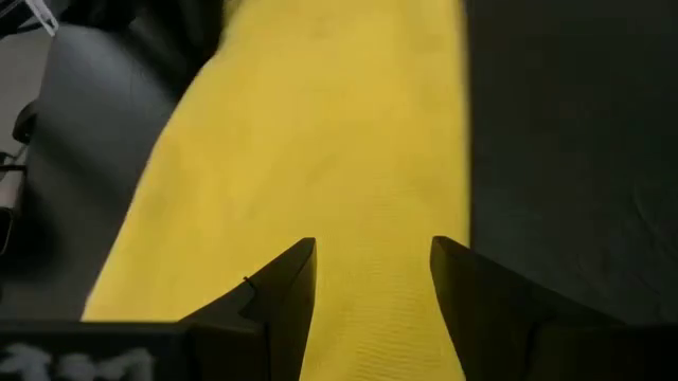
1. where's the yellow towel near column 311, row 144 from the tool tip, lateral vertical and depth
Left: 2.7 centimeters, up: 1.3 centimeters and forward: 9.7 centimeters.
